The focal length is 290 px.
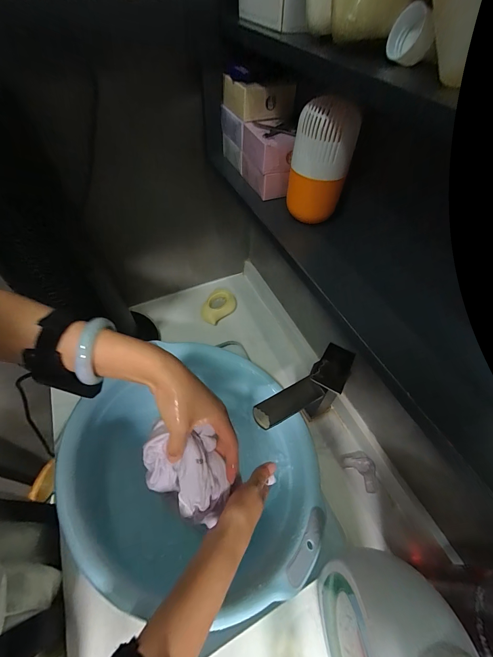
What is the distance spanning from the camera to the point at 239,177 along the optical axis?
0.426 metres

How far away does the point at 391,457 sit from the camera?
473 mm

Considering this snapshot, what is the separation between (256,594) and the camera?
341 millimetres

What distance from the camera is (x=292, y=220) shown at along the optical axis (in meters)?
0.366

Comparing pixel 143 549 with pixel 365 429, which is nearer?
pixel 143 549

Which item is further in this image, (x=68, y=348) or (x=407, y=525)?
(x=407, y=525)

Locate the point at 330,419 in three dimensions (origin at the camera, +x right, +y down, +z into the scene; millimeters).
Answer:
(159, 169, 552)

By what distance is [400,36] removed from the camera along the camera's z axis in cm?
20.5

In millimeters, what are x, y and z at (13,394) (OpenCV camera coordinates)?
(-595, 165, 756)

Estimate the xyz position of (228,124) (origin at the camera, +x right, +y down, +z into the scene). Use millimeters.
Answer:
(-27, -303, 413)

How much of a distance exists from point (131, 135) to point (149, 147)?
38 mm

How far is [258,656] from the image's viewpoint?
0.382m

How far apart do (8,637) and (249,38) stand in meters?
0.667

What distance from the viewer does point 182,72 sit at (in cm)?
38.6

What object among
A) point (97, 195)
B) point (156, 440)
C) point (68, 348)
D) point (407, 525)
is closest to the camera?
point (68, 348)

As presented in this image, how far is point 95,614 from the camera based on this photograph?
1.291 feet

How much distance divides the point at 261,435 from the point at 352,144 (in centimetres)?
49.3

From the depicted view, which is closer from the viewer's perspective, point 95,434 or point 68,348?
point 68,348

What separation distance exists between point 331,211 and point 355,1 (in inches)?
6.93

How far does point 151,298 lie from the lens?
28.12 inches

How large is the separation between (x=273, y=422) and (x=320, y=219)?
0.961 feet

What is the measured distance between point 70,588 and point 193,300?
1.732 feet

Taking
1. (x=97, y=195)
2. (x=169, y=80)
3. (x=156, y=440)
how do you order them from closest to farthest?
1. (x=156, y=440)
2. (x=169, y=80)
3. (x=97, y=195)
